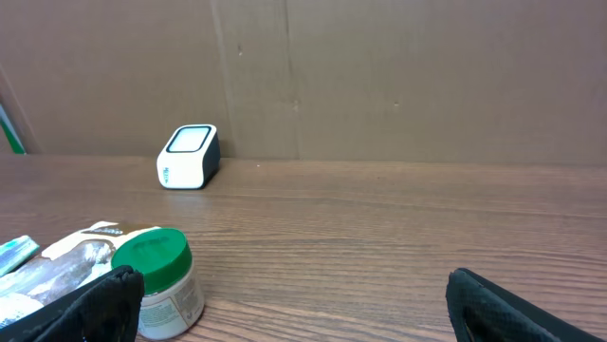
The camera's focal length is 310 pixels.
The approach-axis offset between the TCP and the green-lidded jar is 14.6 cm.
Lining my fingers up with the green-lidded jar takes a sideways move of 13.0 cm to the left.
